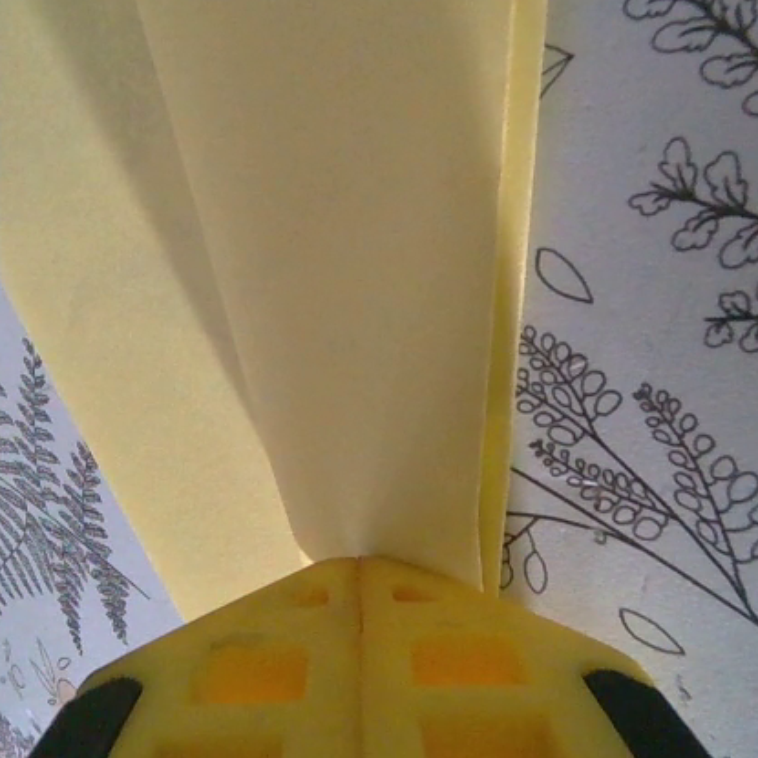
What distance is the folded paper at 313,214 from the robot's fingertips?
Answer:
around 5 cm
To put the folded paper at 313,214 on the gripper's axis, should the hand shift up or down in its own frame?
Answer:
up
